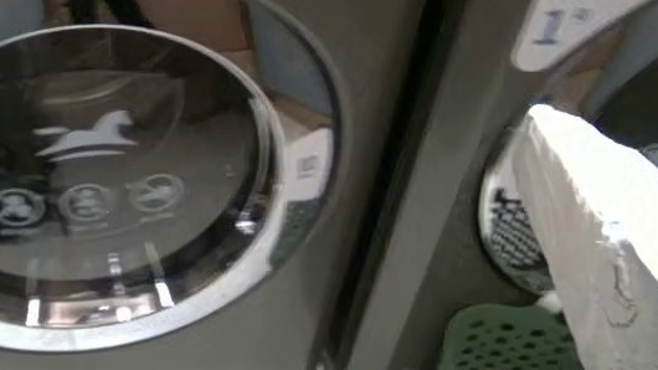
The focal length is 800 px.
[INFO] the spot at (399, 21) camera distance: 31.2in
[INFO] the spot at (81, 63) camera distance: 27.9in
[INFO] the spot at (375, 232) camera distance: 42.7in
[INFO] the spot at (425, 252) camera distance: 41.5in
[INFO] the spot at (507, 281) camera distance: 43.9in
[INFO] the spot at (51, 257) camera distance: 34.5in
